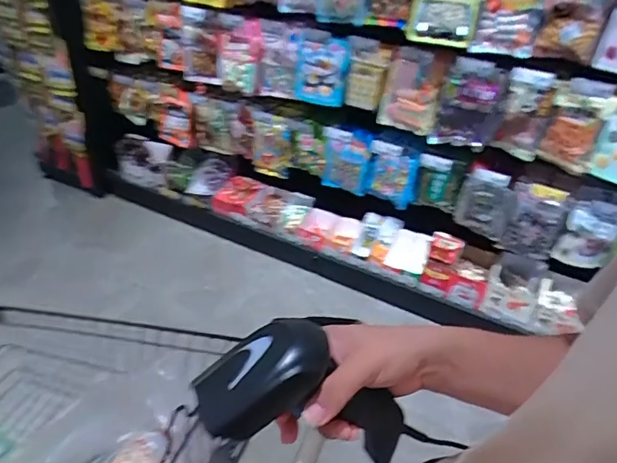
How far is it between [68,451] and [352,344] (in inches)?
30.58

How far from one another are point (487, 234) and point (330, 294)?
2.408 ft

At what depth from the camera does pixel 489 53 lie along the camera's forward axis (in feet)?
4.507

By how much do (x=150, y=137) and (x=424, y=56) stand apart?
4.578ft

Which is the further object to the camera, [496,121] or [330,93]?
[330,93]

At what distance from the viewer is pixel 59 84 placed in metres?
2.089

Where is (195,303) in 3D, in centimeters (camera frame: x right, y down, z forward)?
(-49.4, 31.7, 205.3)

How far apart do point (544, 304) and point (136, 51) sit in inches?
76.09

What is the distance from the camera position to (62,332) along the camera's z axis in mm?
896

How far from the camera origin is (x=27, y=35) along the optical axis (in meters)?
1.922

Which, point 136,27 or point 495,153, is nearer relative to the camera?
point 495,153

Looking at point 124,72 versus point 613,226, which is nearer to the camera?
point 613,226

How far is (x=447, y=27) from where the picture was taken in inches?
52.56

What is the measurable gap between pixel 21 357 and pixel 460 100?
4.467ft

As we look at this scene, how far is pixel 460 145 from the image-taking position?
1570 millimetres

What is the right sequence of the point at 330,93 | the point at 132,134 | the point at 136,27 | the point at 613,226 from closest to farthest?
the point at 613,226 < the point at 330,93 < the point at 136,27 < the point at 132,134

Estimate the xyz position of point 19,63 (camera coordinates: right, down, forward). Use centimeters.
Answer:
(-130.3, -75.6, 210.9)

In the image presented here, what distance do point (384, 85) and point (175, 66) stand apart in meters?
0.917

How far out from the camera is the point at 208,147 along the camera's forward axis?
211.7 centimetres

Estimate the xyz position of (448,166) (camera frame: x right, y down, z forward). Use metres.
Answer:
(0.479, -0.220, 1.599)

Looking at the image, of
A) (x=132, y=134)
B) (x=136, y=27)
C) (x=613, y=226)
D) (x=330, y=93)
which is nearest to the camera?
(x=613, y=226)

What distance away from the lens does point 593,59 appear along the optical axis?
1253mm

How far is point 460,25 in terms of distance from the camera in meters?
1.331
